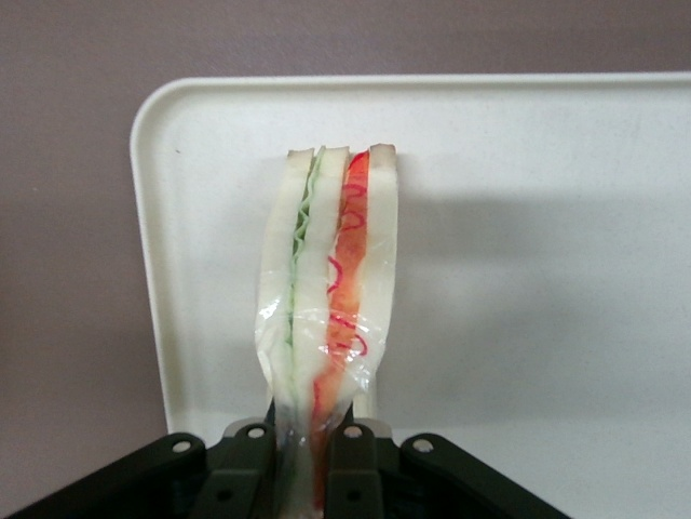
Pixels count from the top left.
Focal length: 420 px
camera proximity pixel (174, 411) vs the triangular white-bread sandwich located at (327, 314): The triangular white-bread sandwich located at (327, 314).
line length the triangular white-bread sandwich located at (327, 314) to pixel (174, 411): 16.3 centimetres.
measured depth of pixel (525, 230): 20.3 centimetres.
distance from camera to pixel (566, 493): 24.1 centimetres.
